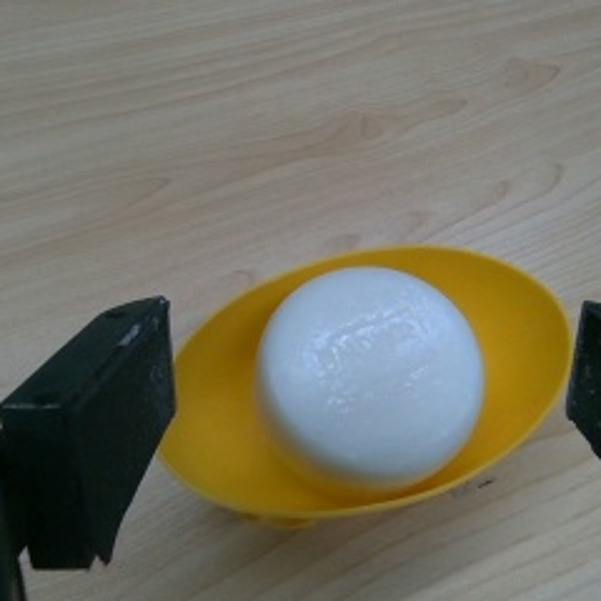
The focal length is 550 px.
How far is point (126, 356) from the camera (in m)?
0.078
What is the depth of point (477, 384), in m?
0.149
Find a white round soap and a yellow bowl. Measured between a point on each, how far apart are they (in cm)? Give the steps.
White round soap: at (371, 364), depth ≈ 14.7 cm
Yellow bowl: at (216, 452), depth ≈ 15.8 cm
Difference across the image ≈ 5.1 cm
Depth difference = 15.8 − 14.7 = 1.1 cm
Distance = √(difference across the image² + depth difference²) = √(5.1² + 1.1²) = 5.2 cm
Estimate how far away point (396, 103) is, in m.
0.287
